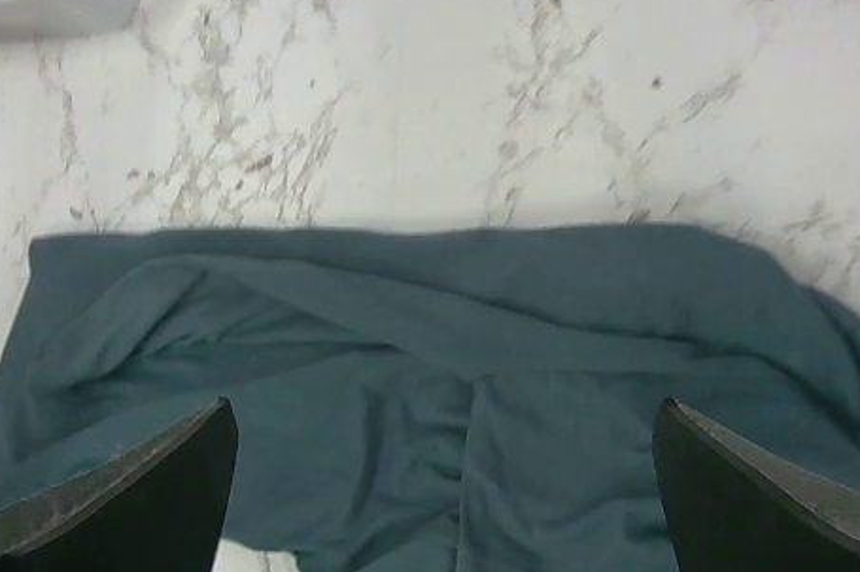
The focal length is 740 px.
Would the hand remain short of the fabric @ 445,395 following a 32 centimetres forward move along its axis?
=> nope
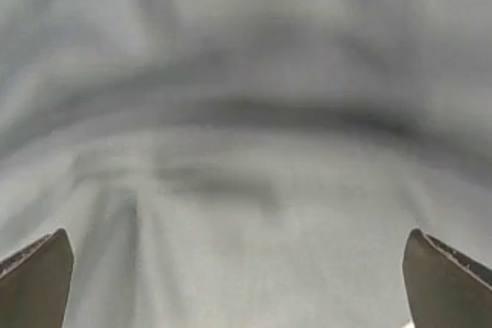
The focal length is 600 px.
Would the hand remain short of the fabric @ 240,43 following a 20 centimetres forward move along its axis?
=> nope
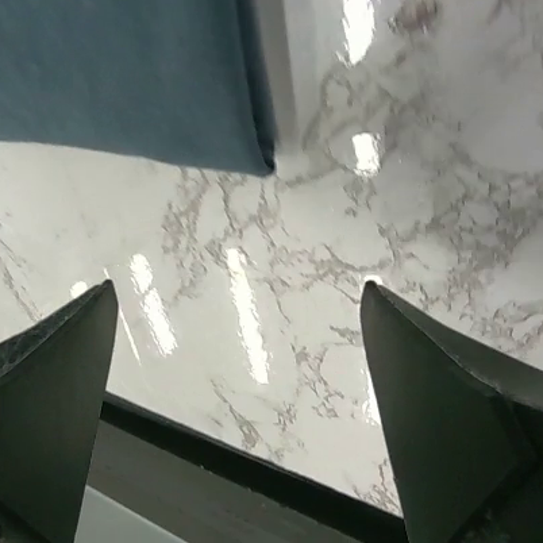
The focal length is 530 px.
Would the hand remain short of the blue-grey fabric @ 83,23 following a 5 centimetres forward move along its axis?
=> yep
